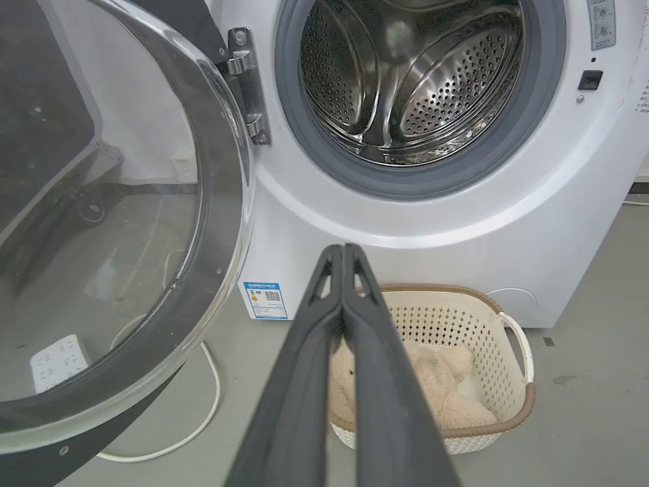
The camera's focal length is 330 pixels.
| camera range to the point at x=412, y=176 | 478 mm |
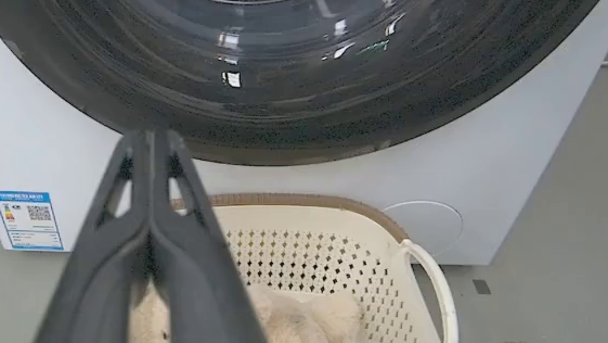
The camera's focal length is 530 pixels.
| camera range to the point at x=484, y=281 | 753 mm |
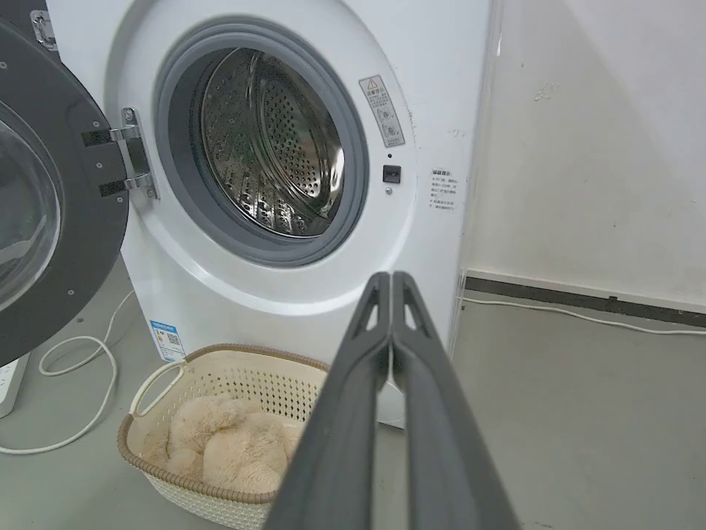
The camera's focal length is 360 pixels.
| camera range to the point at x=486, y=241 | 969 mm |
